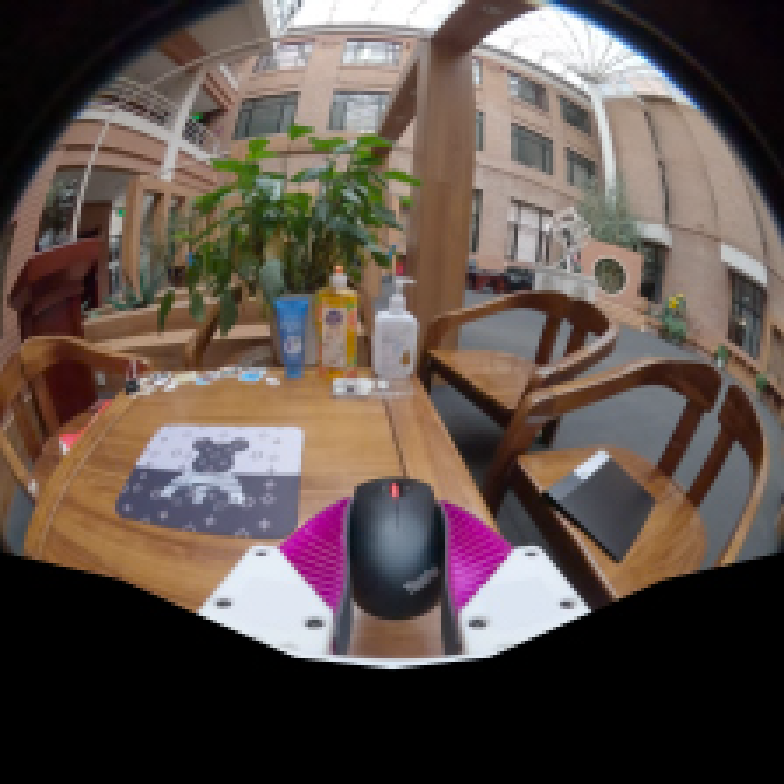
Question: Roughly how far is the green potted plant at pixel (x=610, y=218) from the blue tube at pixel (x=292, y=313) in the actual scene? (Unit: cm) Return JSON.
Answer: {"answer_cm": 872.1}

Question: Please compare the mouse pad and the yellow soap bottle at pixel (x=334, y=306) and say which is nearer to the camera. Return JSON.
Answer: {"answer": "mouse pad"}

